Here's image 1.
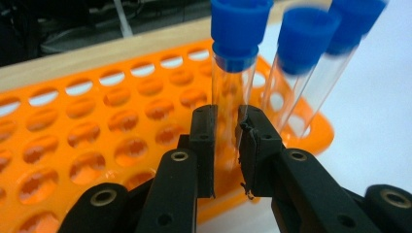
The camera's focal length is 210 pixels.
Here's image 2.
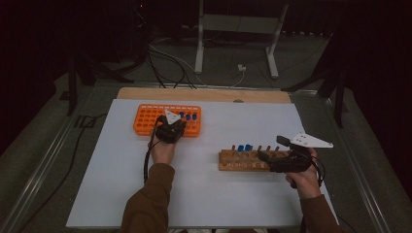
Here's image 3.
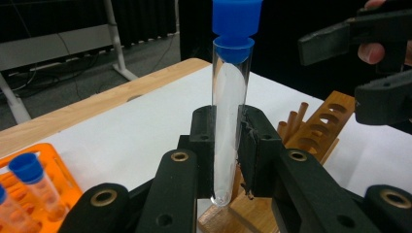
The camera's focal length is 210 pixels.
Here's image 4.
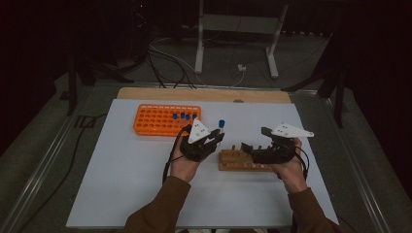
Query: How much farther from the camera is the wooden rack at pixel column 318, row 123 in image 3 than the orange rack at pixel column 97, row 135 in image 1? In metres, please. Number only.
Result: 0.115
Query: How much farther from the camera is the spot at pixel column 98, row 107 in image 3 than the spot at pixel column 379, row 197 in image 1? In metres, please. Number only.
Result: 0.365
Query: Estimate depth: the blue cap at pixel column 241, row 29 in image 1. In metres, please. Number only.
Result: 0.050
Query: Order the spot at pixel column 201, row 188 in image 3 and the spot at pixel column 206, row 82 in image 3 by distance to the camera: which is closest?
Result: spot at pixel column 201, row 188 in image 3
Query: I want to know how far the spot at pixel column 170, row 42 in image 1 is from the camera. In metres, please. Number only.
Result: 0.308
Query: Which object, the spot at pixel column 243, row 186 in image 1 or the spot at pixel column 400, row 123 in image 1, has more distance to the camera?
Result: spot at pixel column 400, row 123 in image 1
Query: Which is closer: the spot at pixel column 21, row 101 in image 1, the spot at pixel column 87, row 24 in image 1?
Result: spot at pixel column 21, row 101 in image 1
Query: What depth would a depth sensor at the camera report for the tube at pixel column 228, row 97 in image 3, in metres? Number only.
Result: 0.070
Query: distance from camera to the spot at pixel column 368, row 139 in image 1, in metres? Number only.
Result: 0.171
